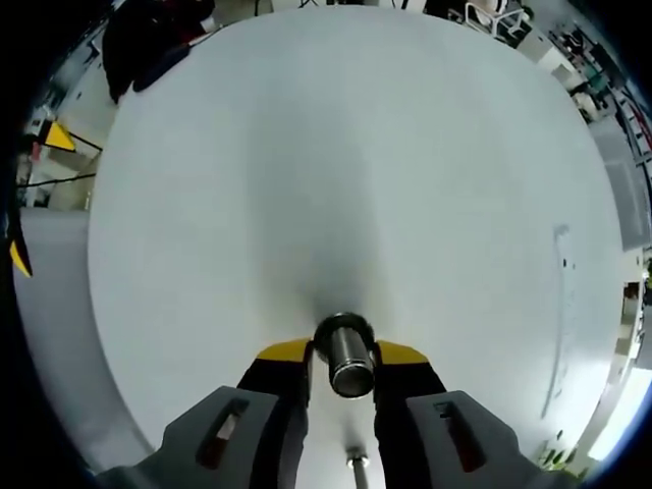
distance camera to the shiny large steel bolt seen at (348, 371): 7 cm
Euclidean distance the spot at (412, 362) to the shiny large steel bolt seen at (348, 371): 3 cm
the spot at (419, 250) depth from viewpoint: 14 cm
depth reading for the spot at (320, 71): 16 cm
lens-to-spot at (158, 277) distance: 14 cm
farther from lens, the spot at (383, 100) or the spot at (412, 362): The spot at (383, 100)
depth of the spot at (205, 381): 13 cm
the spot at (233, 303) distance from lens: 14 cm
